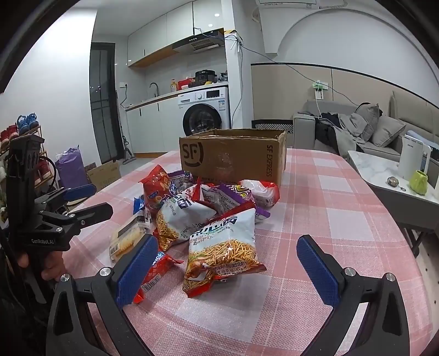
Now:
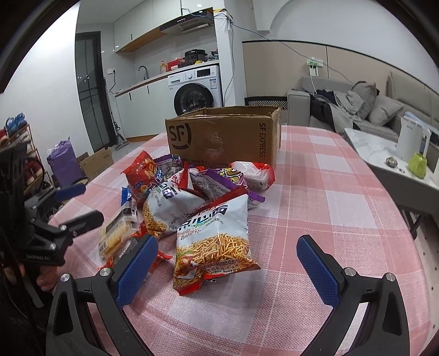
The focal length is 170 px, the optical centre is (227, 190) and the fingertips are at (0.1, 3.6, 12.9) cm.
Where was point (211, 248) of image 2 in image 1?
[222, 252]
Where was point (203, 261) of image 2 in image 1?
[215, 263]
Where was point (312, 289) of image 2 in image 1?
[313, 294]
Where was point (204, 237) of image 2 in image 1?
[215, 242]
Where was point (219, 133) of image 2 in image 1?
[230, 153]
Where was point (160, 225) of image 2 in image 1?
[172, 232]
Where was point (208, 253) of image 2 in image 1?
[219, 255]
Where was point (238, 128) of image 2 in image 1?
[247, 149]
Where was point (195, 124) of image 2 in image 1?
[208, 144]
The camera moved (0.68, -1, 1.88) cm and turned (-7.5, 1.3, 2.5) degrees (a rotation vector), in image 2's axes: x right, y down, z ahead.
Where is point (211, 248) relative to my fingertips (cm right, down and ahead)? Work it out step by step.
Match in image 1: (222, 252)
Lens distortion: small
Corrected for the turn = (222, 252) rotated by (7.5, -1.3, -2.5) degrees = (221, 228)
Parallax in y = 228 − 248 = -20 px
Pixels from centre = 228 − 190 = 38 px
Depth = (focal length × move down − pixels from centre × move ahead) ÷ parallax = (170 × (-1) − 38 × 1.88) ÷ (-20) = (-170 − 71.44) ÷ (-20) = -241.44 ÷ (-20) = 12.1 cm
Right of the camera ≈ -1.2 cm
Down from the camera ≈ 4.4 cm
Offset = (right, down, depth) − fingertips = (-1.2, 4.4, 12.1) − (0.1, 3.6, 12.9) = (-1.3, 0.8, -0.8) cm
If I closed now, would that point be between the fingertips? yes
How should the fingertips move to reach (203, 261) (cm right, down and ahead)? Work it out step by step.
Match in image 1: (215, 263)
Lens distortion: small
Corrected for the turn = (215, 263) rotated by (7.5, -1.3, -2.5) degrees = (214, 239)
Parallax in y = 239 − 261 = -22 px
Pixels from centre = 239 − 190 = 49 px
Depth = (focal length × move down − pixels from centre × move ahead) ÷ parallax = (170 × (-1) − 49 × 1.88) ÷ (-22) = (-170 − 92.12) ÷ (-22) = -262.12 ÷ (-22) = 11.9 cm
Right of the camera ≈ -1.8 cm
Down from the camera ≈ 5.4 cm
Offset = (right, down, depth) − fingertips = (-1.8, 5.4, 11.9) − (0.1, 3.6, 12.9) = (-1.9, 1.8, -1.0) cm
If I closed now, would that point be between the fingertips? maybe
